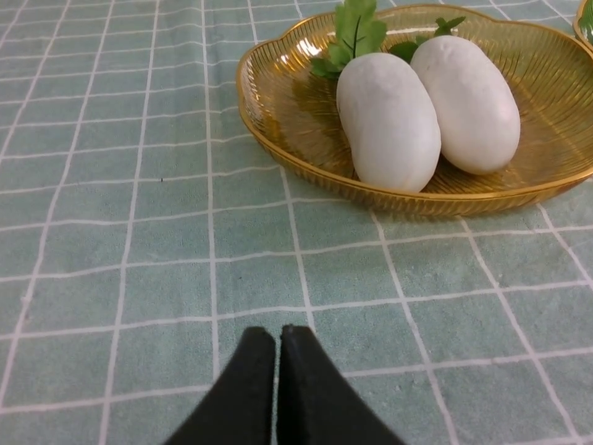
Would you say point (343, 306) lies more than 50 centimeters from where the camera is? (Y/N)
N
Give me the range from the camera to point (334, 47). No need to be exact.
Maybe 41 centimeters.
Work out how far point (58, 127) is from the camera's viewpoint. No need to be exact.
The camera is 40 centimeters from point (58, 127).
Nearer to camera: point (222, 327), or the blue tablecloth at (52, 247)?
Going with point (222, 327).
